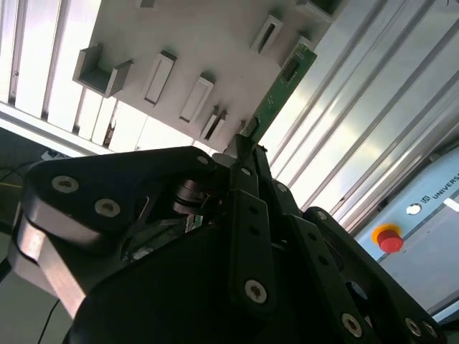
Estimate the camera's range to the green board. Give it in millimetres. 151
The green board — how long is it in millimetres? 57
